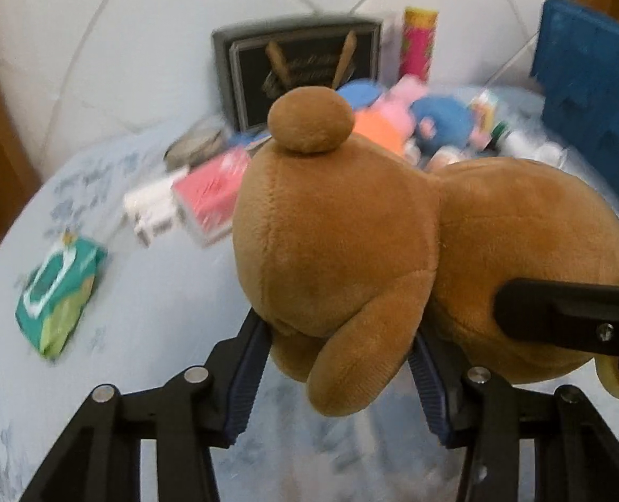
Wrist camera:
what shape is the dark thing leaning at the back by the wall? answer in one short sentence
it's roughly rectangular.
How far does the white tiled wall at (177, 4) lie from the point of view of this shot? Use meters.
Around 0.433 m.
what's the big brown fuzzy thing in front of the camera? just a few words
a brown plush toy
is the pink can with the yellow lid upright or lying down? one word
upright
